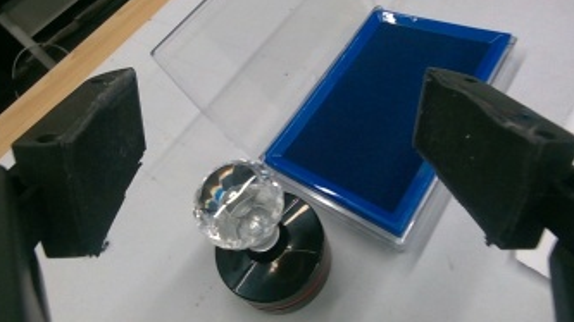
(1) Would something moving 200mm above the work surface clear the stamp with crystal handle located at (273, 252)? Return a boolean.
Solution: True
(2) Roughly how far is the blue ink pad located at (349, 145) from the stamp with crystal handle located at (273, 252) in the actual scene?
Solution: 70mm
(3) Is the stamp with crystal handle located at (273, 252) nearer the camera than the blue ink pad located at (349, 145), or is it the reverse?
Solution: The stamp with crystal handle
